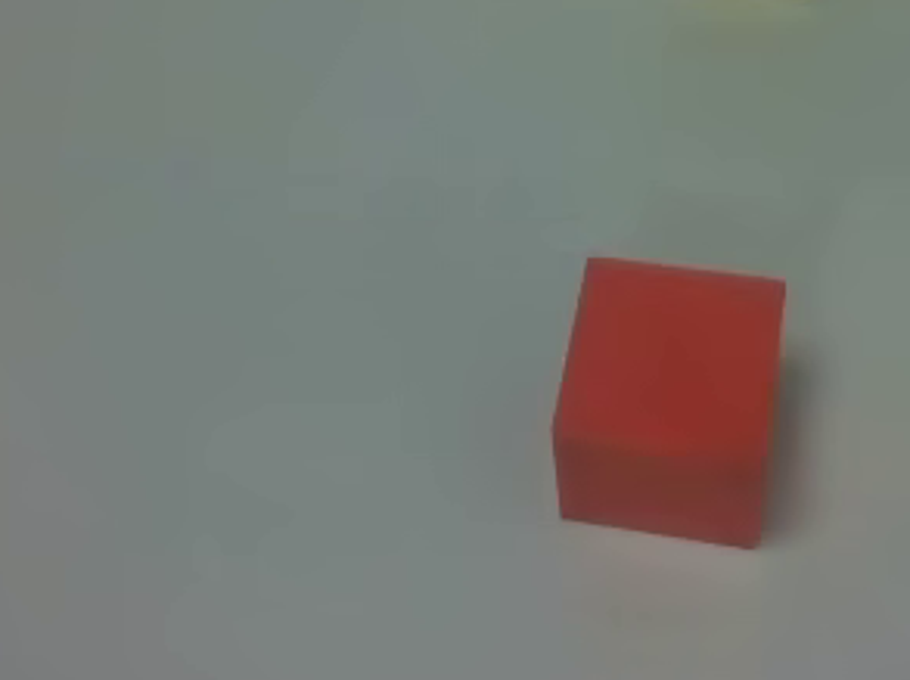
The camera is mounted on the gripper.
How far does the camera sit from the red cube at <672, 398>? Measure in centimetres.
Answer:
35.7 cm.
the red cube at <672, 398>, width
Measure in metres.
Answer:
0.041 m.
